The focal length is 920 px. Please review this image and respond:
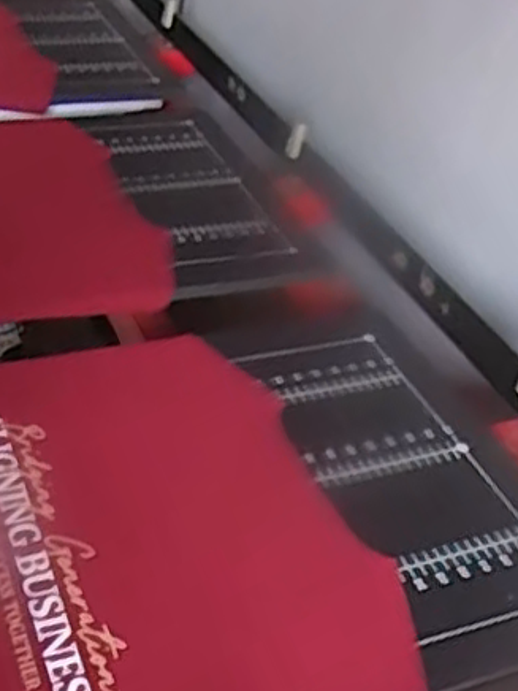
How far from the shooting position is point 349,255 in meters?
1.196

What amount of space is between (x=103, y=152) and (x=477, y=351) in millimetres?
507

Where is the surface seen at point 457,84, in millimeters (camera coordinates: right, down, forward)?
(217, -289, 1045)

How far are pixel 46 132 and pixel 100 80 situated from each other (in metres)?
0.186

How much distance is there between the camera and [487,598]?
2.318ft

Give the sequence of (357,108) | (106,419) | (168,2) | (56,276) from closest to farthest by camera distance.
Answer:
(106,419) < (56,276) < (357,108) < (168,2)

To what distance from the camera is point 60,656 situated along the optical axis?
59.7 cm

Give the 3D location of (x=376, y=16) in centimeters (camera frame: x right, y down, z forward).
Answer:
(13.8, -39.3, 111.8)

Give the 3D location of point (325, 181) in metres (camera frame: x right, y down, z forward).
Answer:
(0.085, -0.214, 1.213)

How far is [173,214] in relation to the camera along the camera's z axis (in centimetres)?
104.5

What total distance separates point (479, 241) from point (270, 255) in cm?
23.9

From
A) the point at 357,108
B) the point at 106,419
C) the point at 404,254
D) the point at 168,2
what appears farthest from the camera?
the point at 168,2

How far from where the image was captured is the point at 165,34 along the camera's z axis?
1.482 m

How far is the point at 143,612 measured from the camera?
2.086ft

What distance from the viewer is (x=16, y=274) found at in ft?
2.998

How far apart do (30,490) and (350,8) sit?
749 millimetres

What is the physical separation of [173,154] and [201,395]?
0.441 metres

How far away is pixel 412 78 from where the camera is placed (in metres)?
1.096

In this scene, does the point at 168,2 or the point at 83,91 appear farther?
the point at 168,2

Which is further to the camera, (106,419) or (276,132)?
(276,132)

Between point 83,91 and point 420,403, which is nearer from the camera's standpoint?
point 420,403

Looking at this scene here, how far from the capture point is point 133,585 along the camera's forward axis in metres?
0.652

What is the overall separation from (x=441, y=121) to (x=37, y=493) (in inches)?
25.45
